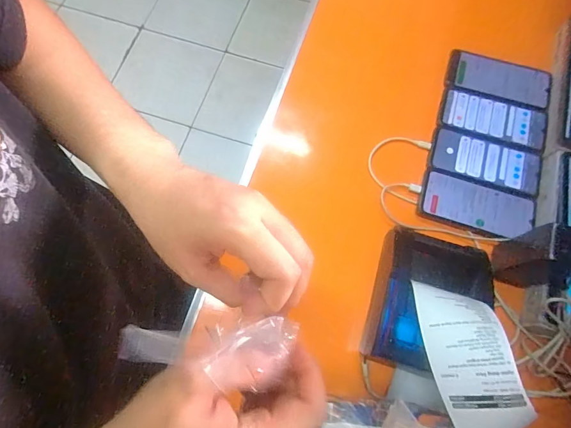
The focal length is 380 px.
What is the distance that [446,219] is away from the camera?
535 mm

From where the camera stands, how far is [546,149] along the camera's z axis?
1.757 ft

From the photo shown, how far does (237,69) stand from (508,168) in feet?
4.22

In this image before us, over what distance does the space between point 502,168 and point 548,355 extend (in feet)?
0.84

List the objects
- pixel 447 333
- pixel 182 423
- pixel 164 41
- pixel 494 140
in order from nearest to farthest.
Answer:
1. pixel 182 423
2. pixel 447 333
3. pixel 494 140
4. pixel 164 41

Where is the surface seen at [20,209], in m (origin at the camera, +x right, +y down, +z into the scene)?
(-0.160, -0.003, 0.229)

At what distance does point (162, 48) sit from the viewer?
1.65m

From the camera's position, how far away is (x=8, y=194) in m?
0.22

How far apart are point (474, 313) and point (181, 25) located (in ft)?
5.51

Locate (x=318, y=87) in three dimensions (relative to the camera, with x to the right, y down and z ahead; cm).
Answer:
(11.4, -43.4, 130.2)

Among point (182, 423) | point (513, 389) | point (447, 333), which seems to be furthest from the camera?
point (447, 333)

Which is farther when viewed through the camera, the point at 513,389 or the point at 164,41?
the point at 164,41

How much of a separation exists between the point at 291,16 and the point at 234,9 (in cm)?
25.9

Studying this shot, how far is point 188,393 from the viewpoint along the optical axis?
21.3 centimetres

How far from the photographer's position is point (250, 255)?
215 millimetres

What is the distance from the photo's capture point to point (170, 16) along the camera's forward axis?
5.396 feet

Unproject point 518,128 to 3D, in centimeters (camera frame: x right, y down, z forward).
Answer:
(35.1, -13.0, 57.0)

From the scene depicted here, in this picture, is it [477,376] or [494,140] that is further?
[494,140]

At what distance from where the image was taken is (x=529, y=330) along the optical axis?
0.48 metres

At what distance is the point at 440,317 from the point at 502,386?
0.08 metres

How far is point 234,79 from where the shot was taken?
159.8cm

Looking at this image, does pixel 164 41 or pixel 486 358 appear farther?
pixel 164 41

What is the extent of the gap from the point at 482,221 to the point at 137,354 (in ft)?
1.59
